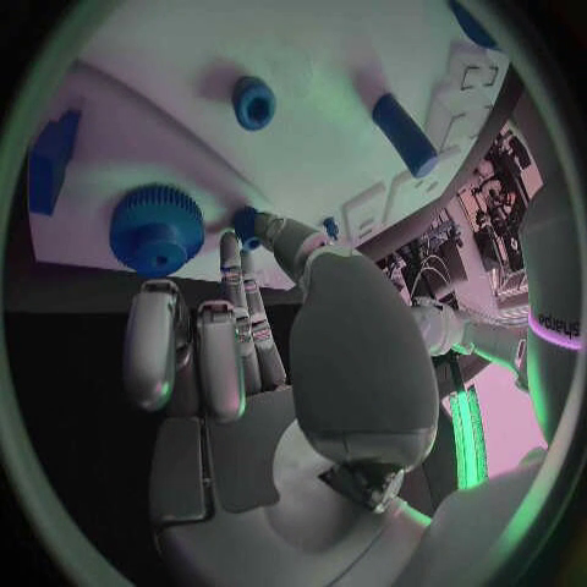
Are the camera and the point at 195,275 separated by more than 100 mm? yep
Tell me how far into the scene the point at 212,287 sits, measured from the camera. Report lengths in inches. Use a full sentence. Along the camera's viewing axis, the point at 212,287 is 8.8 in out.
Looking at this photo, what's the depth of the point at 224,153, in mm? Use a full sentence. The point at 224,153 sits 68 mm from the camera.
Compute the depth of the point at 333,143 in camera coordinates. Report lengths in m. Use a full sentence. The distance between the lens and the point at 333,143 is 0.088 m.
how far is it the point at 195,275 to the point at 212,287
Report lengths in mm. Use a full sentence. distance from the point at 195,275 to the point at 212,287 is roughly 64 mm
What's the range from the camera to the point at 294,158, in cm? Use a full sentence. From where the picture was taken, the point at 294,158 is about 9.0 cm away.
